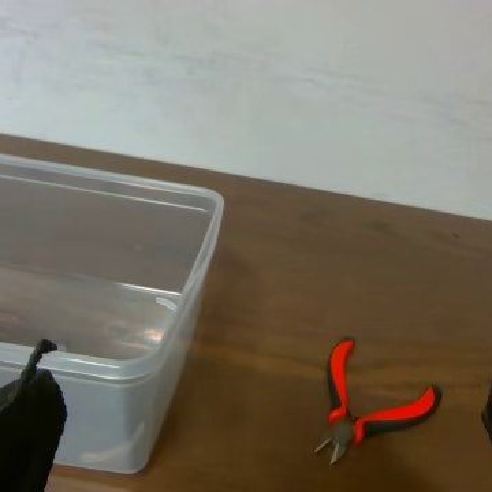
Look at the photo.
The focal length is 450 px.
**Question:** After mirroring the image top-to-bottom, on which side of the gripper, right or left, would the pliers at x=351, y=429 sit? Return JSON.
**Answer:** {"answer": "right"}

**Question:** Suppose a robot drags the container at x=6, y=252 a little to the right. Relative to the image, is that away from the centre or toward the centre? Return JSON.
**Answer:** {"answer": "toward the centre"}

